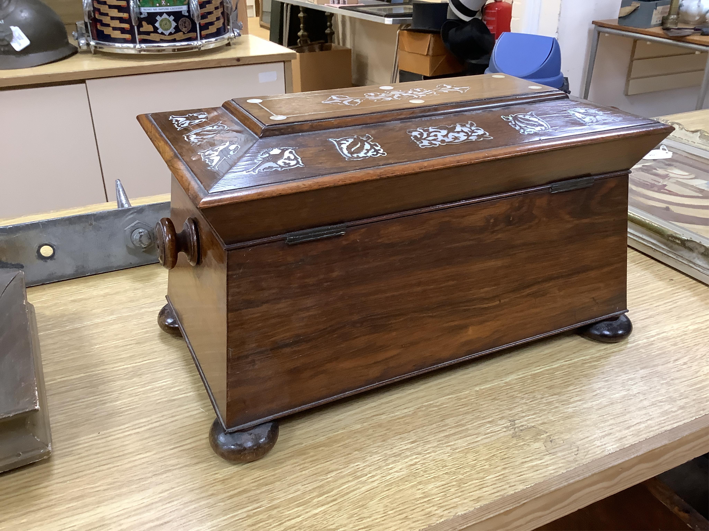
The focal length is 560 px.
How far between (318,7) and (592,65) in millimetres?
1465

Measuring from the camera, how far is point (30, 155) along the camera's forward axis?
6.02 ft

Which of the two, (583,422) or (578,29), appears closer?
(583,422)

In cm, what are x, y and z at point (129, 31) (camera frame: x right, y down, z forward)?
(-70, -73, 174)

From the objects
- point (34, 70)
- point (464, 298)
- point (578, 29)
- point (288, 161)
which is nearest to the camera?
point (288, 161)

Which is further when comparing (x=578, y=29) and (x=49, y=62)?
(x=578, y=29)

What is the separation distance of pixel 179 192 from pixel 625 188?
1.75 ft

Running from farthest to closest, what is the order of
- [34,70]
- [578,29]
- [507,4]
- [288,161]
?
[578,29] > [507,4] > [34,70] > [288,161]

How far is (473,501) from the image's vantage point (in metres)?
0.51

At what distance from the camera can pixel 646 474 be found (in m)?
0.59

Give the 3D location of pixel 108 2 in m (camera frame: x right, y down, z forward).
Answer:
(-0.72, -0.77, 1.65)

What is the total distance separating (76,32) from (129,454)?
5.95 ft

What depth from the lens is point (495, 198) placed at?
61 cm

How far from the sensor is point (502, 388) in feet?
2.14

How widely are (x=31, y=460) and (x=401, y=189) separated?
44 centimetres

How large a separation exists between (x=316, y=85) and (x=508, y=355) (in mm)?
3215

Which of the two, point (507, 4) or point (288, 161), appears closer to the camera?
point (288, 161)

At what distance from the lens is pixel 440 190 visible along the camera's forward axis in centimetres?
57

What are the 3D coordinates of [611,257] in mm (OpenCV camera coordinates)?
(327, -10, 713)

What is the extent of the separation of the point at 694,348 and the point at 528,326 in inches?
8.7

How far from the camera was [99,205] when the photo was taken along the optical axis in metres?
1.02

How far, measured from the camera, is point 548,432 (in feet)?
1.94

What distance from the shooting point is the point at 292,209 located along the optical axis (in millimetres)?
497
